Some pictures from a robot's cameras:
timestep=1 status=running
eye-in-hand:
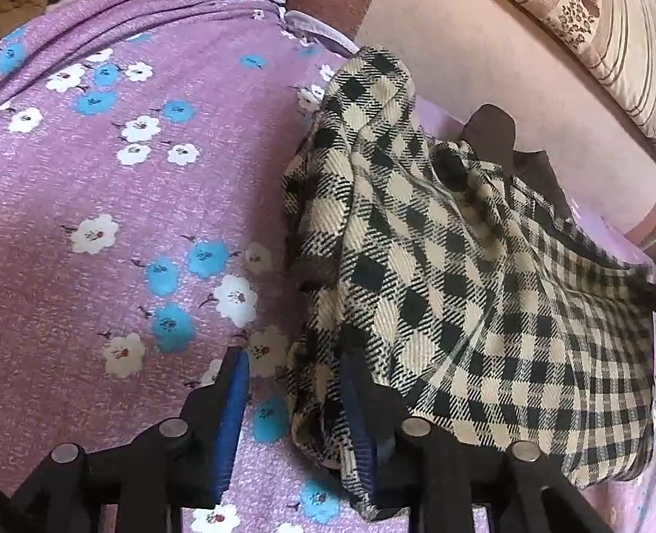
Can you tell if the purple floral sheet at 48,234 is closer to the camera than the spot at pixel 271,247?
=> Yes
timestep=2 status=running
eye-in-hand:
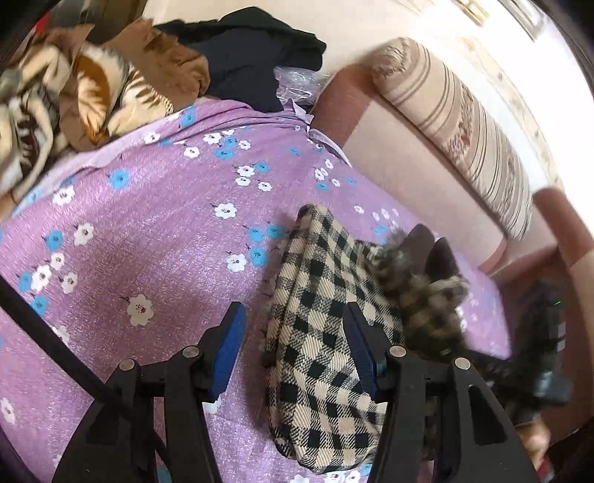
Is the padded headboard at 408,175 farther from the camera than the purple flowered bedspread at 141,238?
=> Yes
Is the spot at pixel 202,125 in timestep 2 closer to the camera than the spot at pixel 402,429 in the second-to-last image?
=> No
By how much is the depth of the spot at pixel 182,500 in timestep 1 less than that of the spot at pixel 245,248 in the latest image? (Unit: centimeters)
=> 16 cm
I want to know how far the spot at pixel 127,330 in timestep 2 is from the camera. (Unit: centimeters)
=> About 13 cm
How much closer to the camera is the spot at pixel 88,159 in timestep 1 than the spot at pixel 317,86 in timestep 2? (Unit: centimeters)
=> 29 cm
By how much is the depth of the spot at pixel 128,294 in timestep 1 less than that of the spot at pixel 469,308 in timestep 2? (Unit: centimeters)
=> 27 cm
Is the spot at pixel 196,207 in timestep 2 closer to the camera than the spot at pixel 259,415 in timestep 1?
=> No
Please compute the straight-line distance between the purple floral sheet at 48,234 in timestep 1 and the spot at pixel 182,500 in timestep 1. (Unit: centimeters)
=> About 15 cm
